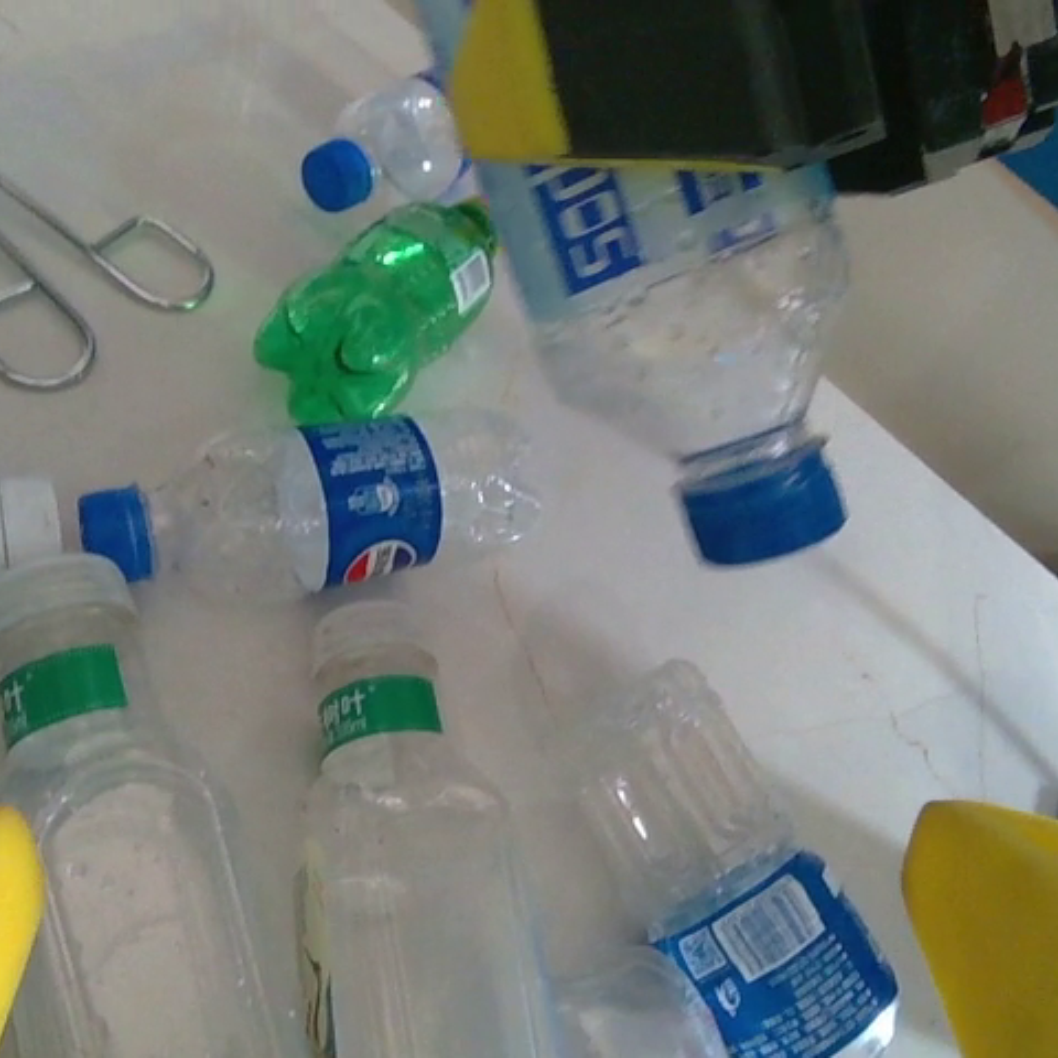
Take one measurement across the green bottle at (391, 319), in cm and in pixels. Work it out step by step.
Physical span ≈ 5.4 cm
Edges: (340, 253), (426, 365)
Span in the image = √((426 − 340)² + (365 − 253)²) = 141 px
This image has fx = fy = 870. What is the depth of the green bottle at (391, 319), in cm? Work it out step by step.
Distance = focal length × physical span / span in the image = 870 × 5.4 / 141 = 33.3 cm
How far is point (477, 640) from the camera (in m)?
0.334
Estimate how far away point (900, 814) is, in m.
0.370
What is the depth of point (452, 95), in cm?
16.6
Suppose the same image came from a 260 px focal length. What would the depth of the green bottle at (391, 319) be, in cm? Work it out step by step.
Distance = focal length × physical span / span in the image = 260 × 5.4 / 141 = 10.0 cm
